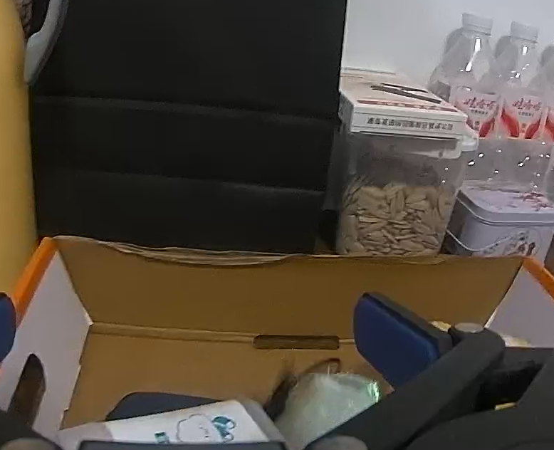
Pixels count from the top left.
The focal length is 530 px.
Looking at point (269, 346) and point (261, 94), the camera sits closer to point (269, 346).
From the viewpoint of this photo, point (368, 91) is 42.5 cm away.
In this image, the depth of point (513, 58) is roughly 51.5 cm.
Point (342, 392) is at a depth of 24.4 cm.
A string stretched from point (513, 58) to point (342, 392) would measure 43.3 cm.
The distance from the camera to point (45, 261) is 28.3 cm.
